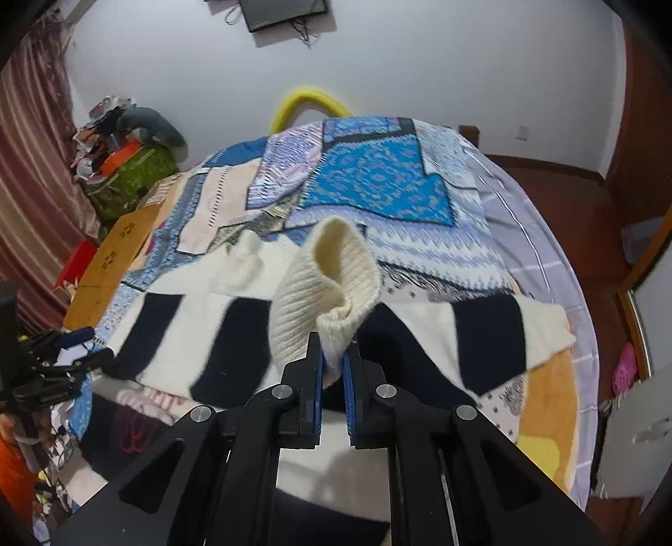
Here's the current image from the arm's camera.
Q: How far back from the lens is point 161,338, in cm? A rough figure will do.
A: 28
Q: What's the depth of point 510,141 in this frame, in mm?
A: 1135
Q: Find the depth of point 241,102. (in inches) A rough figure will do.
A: 47
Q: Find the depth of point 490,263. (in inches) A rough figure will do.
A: 12
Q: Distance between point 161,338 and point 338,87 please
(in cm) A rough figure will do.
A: 138
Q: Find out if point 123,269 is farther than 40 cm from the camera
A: Yes.
